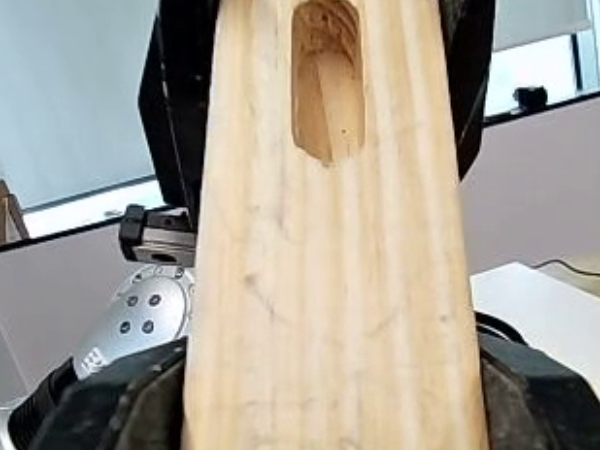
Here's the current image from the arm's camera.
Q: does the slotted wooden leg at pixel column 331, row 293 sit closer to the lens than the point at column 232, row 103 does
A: yes
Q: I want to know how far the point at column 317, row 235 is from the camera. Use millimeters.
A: 87 millimeters
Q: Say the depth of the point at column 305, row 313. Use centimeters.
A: 8.0 centimeters
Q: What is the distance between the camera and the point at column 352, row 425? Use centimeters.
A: 7.1 centimeters
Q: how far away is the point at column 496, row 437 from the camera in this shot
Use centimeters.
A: 6.9 centimeters
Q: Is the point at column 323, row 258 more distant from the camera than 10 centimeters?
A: no
